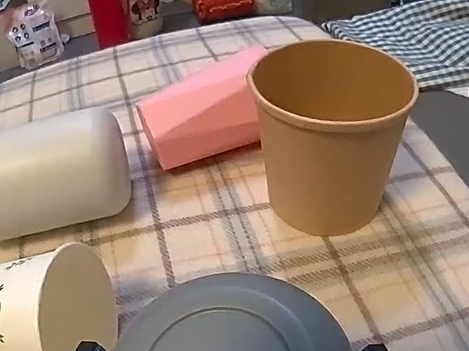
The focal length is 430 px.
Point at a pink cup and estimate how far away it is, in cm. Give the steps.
Position in the image: (205, 116)
Opposite edges: (197, 70), (229, 151)
Size in the image = √((229 - 197)² + (151 - 70)²) = 87 px
Actual size ≈ 5.9 cm
Depth = focal length × actual size / size in the image = 430 × 5.9 / 87 = 29.2 cm
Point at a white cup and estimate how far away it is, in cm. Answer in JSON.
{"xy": [40, 183], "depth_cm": 22.7}
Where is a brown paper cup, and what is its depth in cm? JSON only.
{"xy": [332, 137], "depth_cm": 18.9}
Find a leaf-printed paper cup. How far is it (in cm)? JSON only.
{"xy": [23, 312], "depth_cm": 15.7}
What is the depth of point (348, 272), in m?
0.237
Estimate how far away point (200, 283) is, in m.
0.115
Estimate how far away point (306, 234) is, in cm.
25.7
